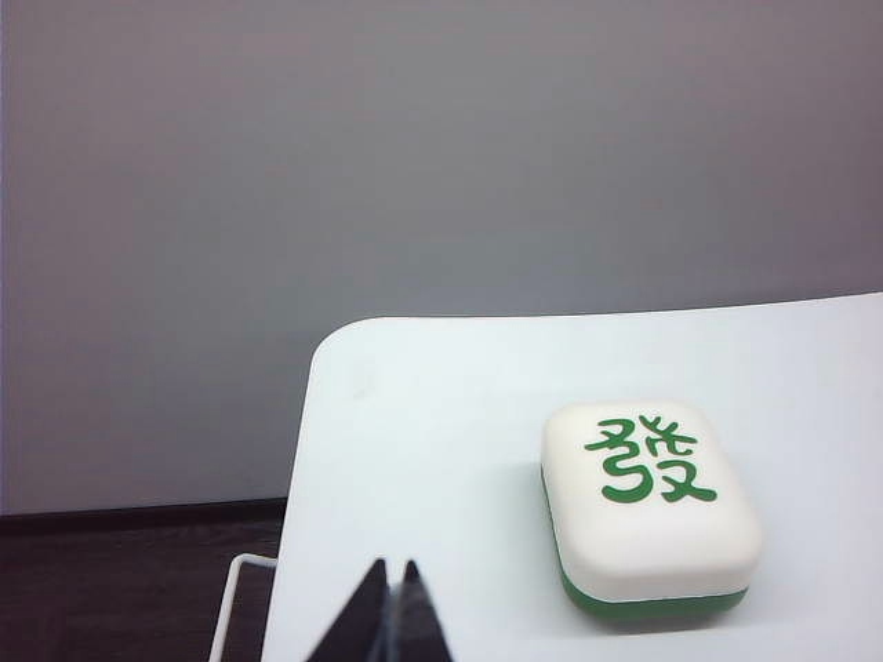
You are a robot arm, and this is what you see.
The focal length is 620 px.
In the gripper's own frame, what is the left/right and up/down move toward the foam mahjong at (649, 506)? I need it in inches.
right: 3.6 inches, then down: 4.4 inches
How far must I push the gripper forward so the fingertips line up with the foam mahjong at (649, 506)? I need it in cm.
13.2 centimeters
